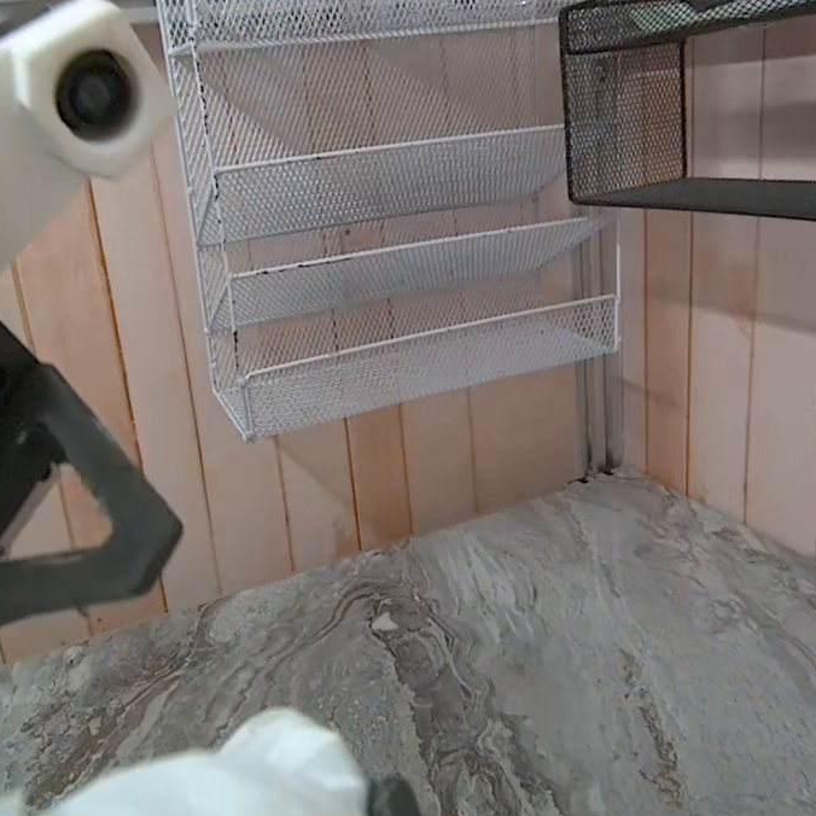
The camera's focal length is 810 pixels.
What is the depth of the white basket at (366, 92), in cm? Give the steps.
True size ≈ 29.1 cm
Edges: (187, 196), (561, 167)
Apparent size = √((561 − 187)² + (196 − 167)²) = 375 px
Depth = focal length × true size ÷ apparent size = 810 × 29.1 ÷ 375 = 62.9 cm
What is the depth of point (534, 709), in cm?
49.0
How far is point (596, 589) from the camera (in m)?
0.599
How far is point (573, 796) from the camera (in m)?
0.424
